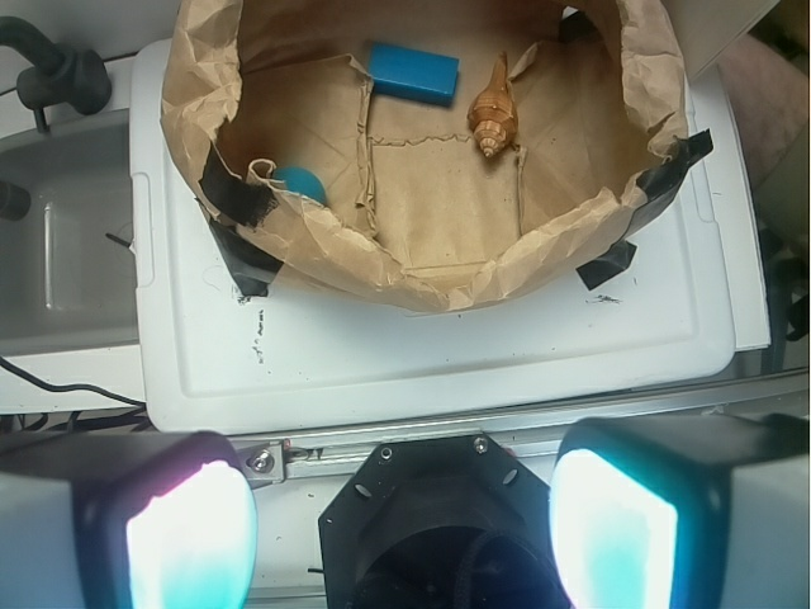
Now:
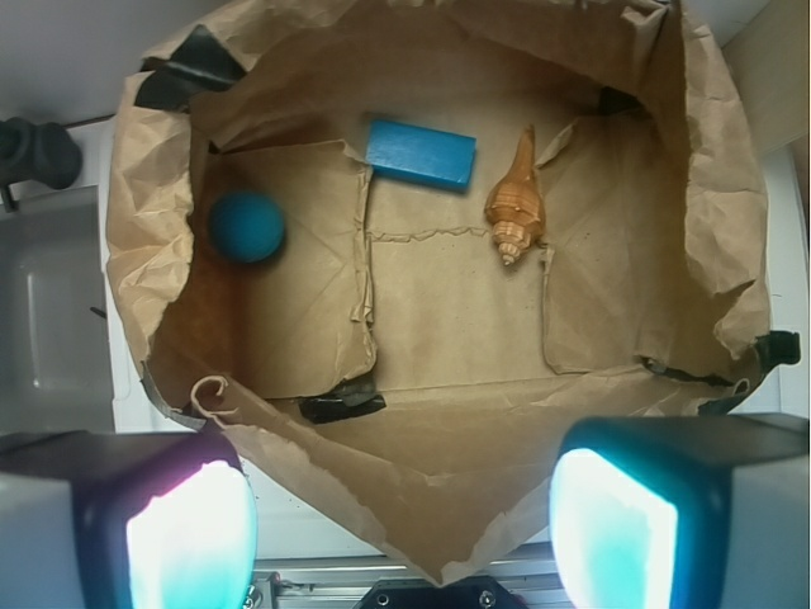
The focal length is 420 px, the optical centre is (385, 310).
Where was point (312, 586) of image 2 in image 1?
[320, 451]
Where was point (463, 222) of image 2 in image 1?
[449, 130]
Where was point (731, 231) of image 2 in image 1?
[656, 81]
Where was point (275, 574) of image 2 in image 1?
[286, 440]
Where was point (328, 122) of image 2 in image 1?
[335, 48]
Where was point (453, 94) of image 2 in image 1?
[439, 26]
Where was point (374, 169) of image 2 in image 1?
[375, 83]
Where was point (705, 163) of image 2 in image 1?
[632, 32]
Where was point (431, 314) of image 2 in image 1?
[424, 205]
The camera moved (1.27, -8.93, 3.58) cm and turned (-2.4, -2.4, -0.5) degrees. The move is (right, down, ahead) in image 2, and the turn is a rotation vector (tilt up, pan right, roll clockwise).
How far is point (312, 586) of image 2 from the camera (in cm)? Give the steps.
Same point in image 1: (320, 451)
Lens distortion: too large to triangulate
Estimated depth: about 25.6 cm
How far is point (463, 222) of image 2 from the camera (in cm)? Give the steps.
Same point in image 1: (449, 130)
Lens distortion: small
Without the rotation = (449, 130) rotated by (2.4, 2.4, 0.5) degrees = (470, 108)
Disparity in y = 108 - 222 = -114 px
Pixels from centre = 108 - 310 = -202 px
Depth = (focal length * move down - pixels from centre * move ahead) / disparity = (420 * (-8.93) - (-202) * 3.58) / (-114) = (-3750.6 - (-723.16)) / (-114) = -3027.44 / (-114) = 26.6 cm
